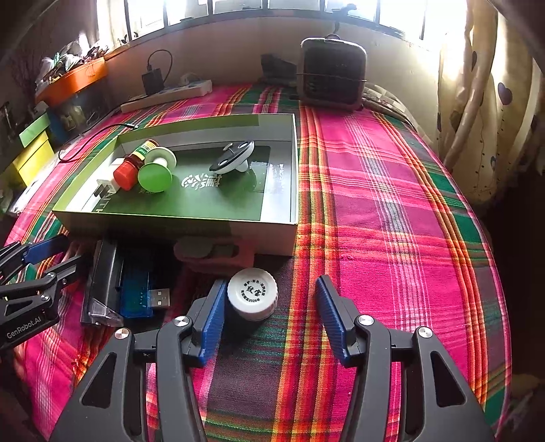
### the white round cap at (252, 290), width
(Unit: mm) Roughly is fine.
Probably around 27 mm.

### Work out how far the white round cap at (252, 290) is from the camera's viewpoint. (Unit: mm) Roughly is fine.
About 108 mm from the camera.

